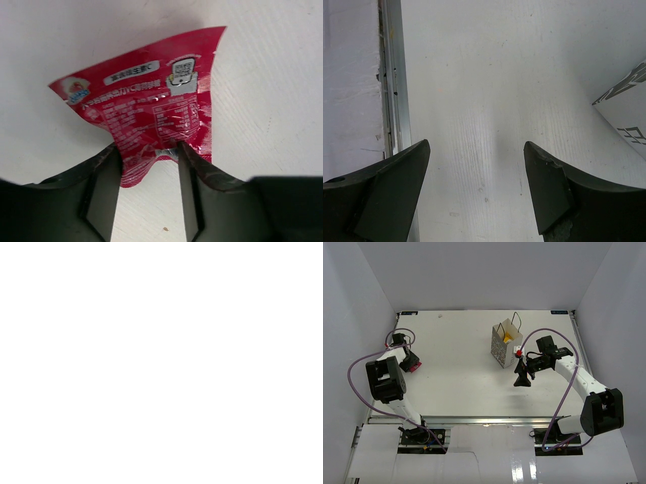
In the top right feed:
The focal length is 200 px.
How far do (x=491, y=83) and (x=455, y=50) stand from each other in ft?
0.25

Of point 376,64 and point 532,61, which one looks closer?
point 532,61

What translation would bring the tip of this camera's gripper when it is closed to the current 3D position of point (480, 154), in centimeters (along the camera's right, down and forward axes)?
(0.1, 2.6, 12.8)

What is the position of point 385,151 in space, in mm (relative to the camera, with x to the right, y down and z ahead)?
(-154, 42, 305)

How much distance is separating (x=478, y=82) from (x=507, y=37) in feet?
0.25

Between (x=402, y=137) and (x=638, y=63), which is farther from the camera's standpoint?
(x=402, y=137)

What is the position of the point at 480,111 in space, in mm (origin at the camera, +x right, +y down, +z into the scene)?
(-6, -18, 282)

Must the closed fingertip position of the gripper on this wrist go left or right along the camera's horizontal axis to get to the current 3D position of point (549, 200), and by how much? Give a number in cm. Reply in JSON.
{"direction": "right", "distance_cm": 3.7}

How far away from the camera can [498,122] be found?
27.6 cm

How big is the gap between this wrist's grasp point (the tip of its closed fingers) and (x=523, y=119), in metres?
0.14

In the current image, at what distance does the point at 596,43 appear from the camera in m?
0.26

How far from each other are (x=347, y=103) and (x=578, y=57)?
365 mm

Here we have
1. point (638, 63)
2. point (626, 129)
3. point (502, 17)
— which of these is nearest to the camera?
point (626, 129)

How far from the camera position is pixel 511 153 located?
0.27 meters

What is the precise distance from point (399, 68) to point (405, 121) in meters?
0.09

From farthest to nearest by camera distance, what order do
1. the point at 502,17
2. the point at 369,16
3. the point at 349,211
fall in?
the point at 369,16
the point at 502,17
the point at 349,211

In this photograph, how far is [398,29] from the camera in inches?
12.63

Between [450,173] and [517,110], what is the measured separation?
0.428ft

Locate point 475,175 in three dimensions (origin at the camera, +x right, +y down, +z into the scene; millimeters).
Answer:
(-13, 73, 277)

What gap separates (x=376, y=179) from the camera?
0.08 m

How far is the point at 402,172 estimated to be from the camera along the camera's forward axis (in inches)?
3.93

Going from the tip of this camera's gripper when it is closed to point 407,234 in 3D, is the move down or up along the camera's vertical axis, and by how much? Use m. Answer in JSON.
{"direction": "down", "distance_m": 0.045}

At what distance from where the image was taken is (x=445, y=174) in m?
0.29

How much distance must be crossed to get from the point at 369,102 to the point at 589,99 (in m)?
0.33

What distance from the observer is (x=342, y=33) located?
13.33 inches

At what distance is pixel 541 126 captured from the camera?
0.27 m

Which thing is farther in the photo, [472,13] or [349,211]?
[472,13]
